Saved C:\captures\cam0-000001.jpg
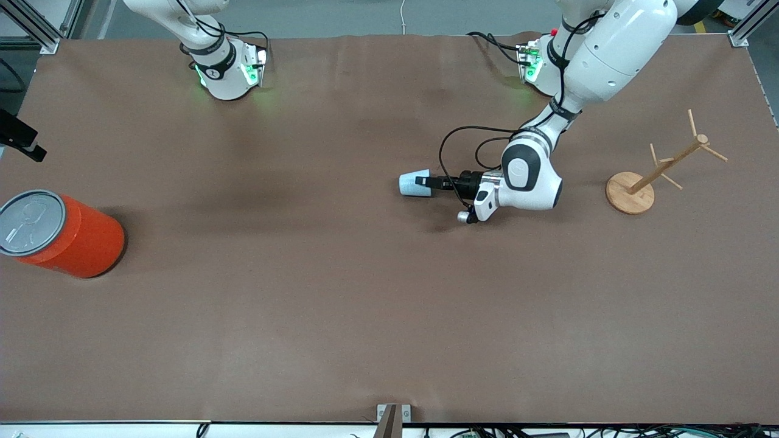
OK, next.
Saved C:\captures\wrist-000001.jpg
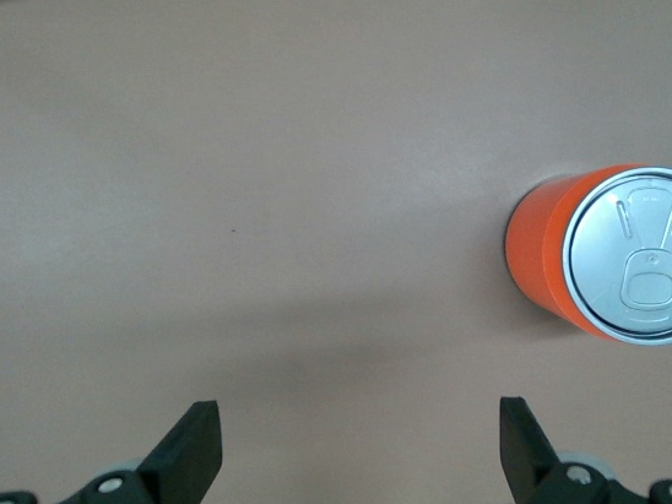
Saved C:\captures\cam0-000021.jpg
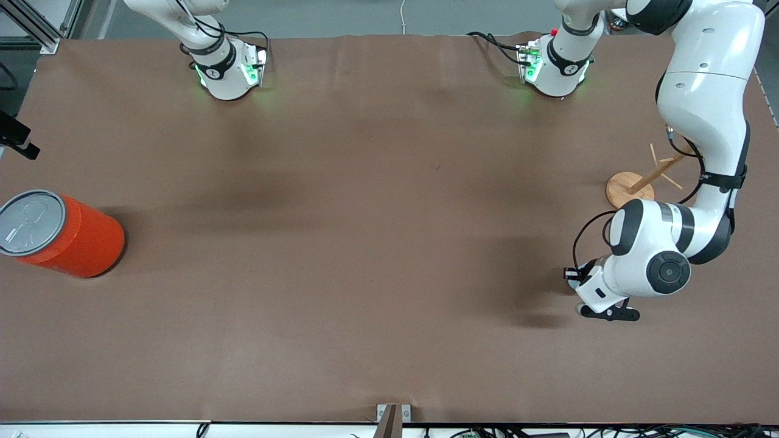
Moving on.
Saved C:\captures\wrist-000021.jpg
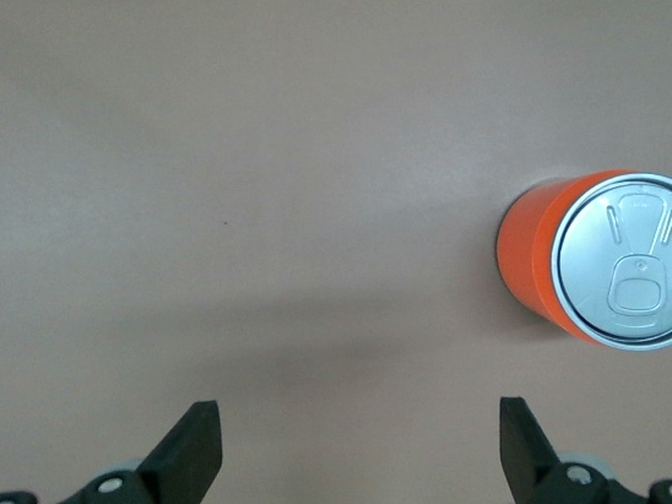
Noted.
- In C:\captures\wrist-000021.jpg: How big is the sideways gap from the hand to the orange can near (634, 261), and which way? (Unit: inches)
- 9.4 inches right
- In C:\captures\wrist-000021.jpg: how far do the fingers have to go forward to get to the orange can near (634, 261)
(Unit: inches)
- approximately 10.7 inches
